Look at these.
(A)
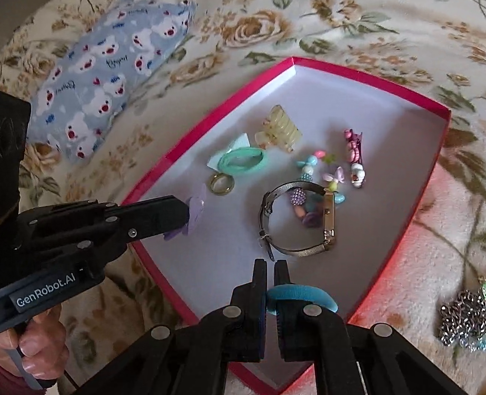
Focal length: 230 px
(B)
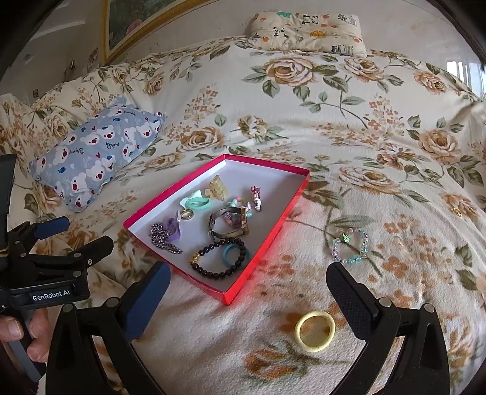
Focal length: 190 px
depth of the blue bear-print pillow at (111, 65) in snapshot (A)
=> 43.1 cm
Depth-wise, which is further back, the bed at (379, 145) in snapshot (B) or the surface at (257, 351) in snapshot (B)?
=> The bed at (379, 145) in snapshot (B)
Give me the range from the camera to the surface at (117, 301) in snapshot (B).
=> 6.1 cm
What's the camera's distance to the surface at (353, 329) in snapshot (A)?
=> 6.7 cm
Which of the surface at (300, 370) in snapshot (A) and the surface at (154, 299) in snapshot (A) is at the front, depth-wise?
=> The surface at (300, 370) in snapshot (A)
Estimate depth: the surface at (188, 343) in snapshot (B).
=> 13.7 cm
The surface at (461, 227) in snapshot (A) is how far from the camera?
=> 11.7 cm
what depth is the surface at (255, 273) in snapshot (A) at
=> 10.6 cm
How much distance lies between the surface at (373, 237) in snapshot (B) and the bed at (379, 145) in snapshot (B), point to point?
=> 39.7 cm
